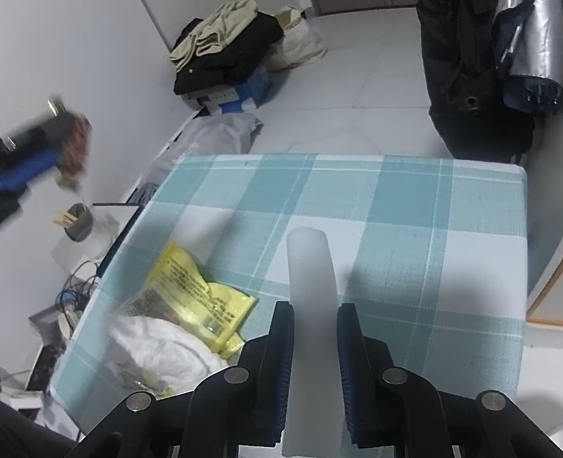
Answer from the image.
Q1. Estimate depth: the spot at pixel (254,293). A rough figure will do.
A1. about 271 millimeters

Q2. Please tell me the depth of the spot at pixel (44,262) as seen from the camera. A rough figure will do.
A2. about 889 millimeters

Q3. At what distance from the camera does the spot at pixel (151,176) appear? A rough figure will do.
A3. about 1078 millimeters

